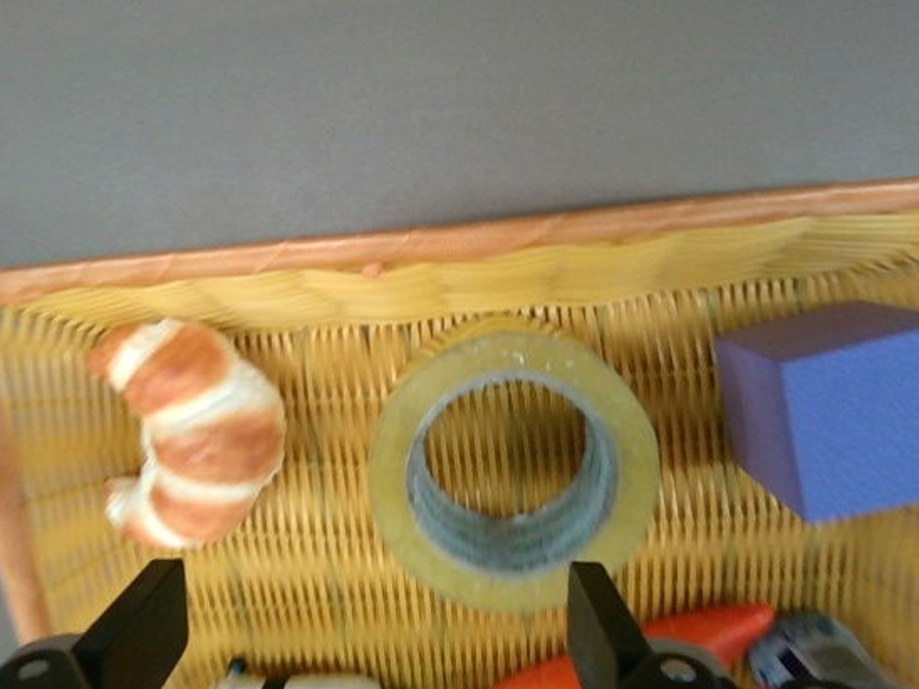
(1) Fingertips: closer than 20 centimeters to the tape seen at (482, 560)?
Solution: Yep
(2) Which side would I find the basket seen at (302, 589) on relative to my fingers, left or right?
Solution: Left
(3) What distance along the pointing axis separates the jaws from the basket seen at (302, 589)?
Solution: 14.0 centimeters
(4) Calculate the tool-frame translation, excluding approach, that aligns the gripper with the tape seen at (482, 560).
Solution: 3.6 centimeters to the right; 2.9 centimeters down
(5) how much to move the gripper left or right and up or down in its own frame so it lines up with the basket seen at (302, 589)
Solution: 4.5 centimeters to the left; 6.2 centimeters down
